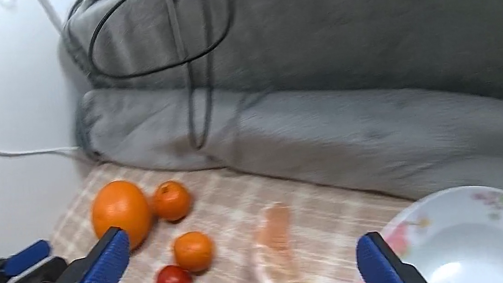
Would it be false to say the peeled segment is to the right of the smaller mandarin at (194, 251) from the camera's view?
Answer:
no
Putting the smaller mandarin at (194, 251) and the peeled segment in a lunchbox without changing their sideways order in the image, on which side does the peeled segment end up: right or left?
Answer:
right
